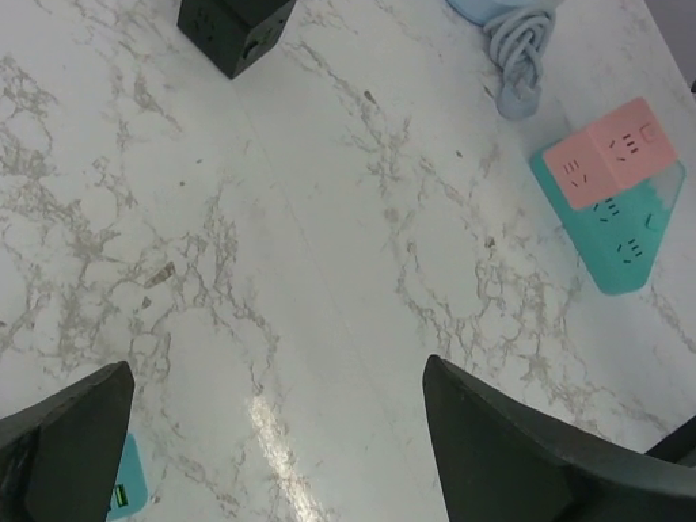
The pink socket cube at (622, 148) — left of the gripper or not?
Nope
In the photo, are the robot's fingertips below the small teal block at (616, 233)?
Yep
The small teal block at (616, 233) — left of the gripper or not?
Nope
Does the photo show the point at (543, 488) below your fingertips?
Yep
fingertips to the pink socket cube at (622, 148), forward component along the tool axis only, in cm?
27.3 cm
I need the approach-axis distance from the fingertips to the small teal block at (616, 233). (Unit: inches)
10.4 in
